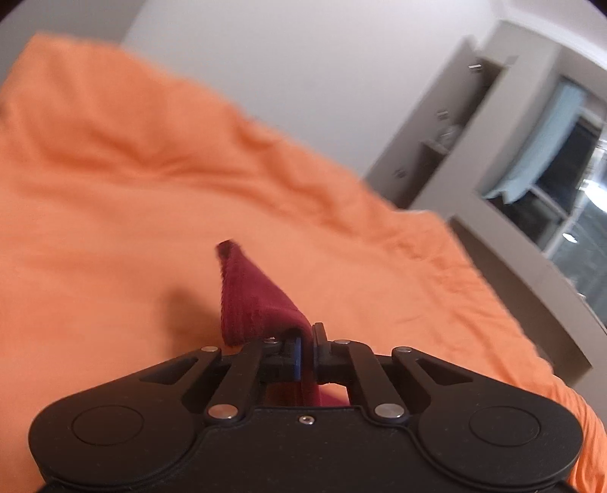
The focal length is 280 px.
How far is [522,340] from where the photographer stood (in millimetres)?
737

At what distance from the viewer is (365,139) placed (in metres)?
1.598

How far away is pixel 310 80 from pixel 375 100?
0.446 meters

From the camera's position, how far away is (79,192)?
217 mm

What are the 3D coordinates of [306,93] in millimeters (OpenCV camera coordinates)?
(-9, -836, 1241)

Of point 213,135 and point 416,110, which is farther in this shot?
point 416,110

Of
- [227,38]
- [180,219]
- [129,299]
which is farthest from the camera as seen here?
[227,38]

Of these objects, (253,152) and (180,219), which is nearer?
(180,219)

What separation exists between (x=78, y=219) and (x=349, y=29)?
57.44 inches

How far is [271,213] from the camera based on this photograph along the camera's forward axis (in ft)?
1.518

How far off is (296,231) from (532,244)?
154.5 centimetres

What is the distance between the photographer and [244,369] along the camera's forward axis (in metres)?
0.083

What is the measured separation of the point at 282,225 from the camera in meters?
0.444

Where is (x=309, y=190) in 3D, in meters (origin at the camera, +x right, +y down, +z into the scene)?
(0.002, -0.144, 0.564)

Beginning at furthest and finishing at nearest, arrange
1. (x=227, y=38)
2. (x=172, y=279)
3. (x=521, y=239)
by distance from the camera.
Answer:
(x=521, y=239) > (x=227, y=38) > (x=172, y=279)

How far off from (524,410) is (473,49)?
2379 mm

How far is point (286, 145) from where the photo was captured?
1.639ft

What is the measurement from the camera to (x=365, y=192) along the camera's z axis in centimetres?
73.8

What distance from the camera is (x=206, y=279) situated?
0.251 m

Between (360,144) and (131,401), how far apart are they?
5.791 ft

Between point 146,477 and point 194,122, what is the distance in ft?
1.358

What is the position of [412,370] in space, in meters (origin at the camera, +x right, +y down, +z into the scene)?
(0.033, 0.034, 0.080)

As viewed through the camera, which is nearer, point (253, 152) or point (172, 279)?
point (172, 279)
